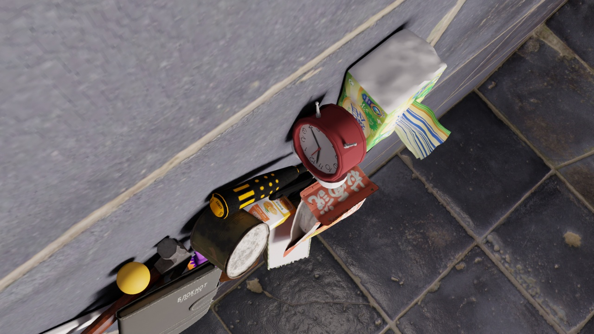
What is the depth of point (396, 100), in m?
0.537
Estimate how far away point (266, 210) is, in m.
0.802
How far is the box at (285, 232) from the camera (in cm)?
99.4
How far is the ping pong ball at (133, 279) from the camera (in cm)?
54.1
